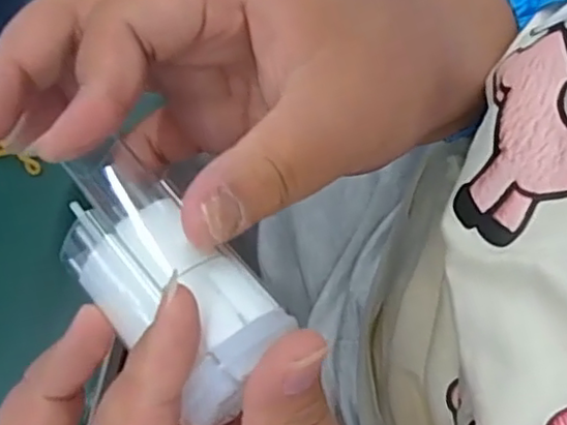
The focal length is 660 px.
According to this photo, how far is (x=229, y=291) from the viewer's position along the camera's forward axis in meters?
0.172

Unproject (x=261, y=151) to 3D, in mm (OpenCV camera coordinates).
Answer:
(-6, -17, 181)

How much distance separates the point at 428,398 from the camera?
0.904 ft

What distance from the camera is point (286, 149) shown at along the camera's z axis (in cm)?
18.3

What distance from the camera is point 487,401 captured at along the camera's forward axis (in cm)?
18.5

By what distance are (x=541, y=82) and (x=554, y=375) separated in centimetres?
8.2

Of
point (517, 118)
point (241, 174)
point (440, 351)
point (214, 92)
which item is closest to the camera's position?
point (241, 174)

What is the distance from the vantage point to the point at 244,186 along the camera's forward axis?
17.5cm

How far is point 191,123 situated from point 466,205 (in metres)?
0.105

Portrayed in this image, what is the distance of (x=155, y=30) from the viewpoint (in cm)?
18.8

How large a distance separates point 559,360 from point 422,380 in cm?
10.5

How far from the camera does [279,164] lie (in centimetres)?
18.1

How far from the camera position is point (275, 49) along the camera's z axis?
0.198 m

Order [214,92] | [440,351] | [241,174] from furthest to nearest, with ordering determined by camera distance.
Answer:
[440,351] > [214,92] > [241,174]

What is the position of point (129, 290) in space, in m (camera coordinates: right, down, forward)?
(-0.041, 0.020, 0.173)

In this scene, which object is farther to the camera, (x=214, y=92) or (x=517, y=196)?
(x=214, y=92)

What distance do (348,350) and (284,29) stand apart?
21.5 centimetres

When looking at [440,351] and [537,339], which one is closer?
[537,339]

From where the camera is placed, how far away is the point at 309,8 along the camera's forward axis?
198mm

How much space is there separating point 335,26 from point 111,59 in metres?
0.068

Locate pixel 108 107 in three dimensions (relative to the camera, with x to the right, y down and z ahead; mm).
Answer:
(-50, -30, 185)

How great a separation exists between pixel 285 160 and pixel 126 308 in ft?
0.192
